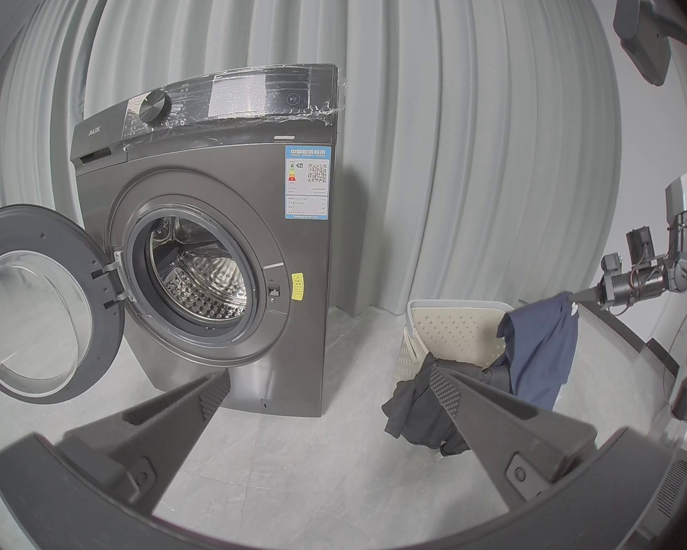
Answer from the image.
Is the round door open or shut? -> The round door is wide open.
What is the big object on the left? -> It is a dark grey front-loading washing machine.
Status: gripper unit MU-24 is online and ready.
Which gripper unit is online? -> MU-24
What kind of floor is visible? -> The floor is smooth, pale grey and looks like marble.
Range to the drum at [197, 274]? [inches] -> 26
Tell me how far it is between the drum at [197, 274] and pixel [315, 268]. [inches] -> 22
